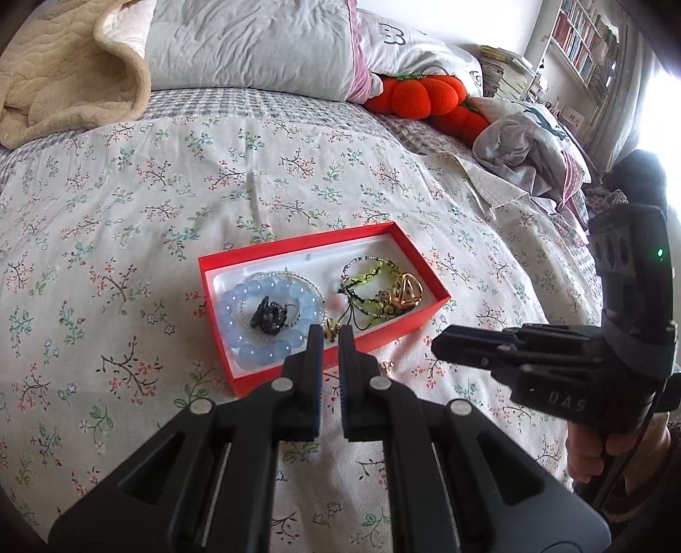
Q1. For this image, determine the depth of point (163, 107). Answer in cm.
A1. About 36cm

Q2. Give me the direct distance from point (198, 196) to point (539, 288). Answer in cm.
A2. About 57cm

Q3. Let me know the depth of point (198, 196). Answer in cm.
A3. About 31cm

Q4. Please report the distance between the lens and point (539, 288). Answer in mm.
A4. About 364mm

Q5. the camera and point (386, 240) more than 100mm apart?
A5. Yes

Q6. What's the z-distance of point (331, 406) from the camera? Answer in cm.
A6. About 18cm

